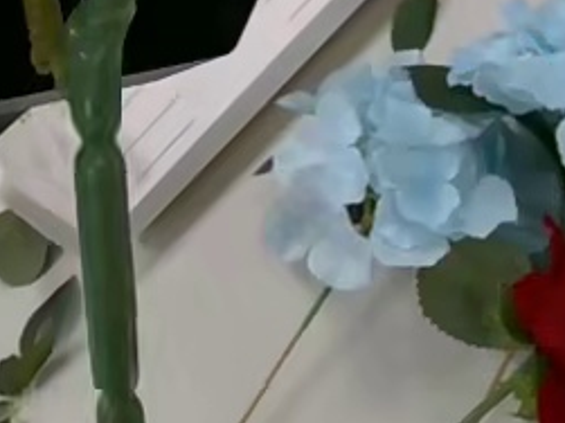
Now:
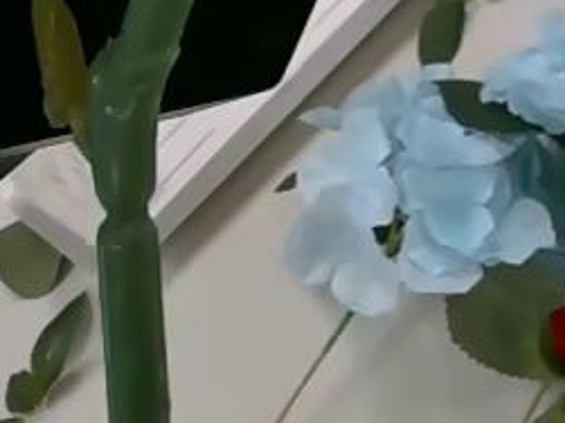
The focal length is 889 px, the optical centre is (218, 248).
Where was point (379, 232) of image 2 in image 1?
[352, 211]
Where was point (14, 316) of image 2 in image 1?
[3, 303]
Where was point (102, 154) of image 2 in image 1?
[78, 92]
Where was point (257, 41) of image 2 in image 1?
[216, 11]
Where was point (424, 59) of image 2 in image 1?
[397, 46]
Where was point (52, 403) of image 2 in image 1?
[41, 386]
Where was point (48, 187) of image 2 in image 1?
[35, 174]
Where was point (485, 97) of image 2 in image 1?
[451, 81]
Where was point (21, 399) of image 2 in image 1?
[10, 383]
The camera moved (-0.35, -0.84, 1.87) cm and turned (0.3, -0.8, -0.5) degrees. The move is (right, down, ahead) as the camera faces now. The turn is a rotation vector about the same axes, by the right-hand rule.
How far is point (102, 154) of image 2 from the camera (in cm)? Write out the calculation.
Same point in image 1: (78, 92)
Lens distortion: small
Corrected for the turn = (78, 92) rotated by (-0.3, 0.8, 0.5) degrees = (92, 96)
Shift in y = 96 - 154 = -58 px
Pixels from centre = 96 - 248 = -152 px
Depth = (focal length × move down - pixels from centre × move ahead) / shift = (889 × (-0.84) - (-152) × 1.87) / (-58) = (-746.76 - (-284.24)) / (-58) = -462.52 / (-58) = 8.0 cm
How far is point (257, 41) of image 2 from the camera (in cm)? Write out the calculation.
Same point in image 1: (216, 11)
Lens distortion: small
Corrected for the turn = (216, 11) rotated by (-0.3, 0.8, 0.5) degrees = (230, 16)
Shift in x = 230 - 257 = -27 px
Pixels from centre = 230 - 218 = 12 px
Depth = (focal length × move right - pixels from centre × move ahead) / shift = (889 × (-0.35) - 12 × 1.87) / (-27) = (-311.15 - 22.44) / (-27) = -333.59 / (-27) = 12.4 cm
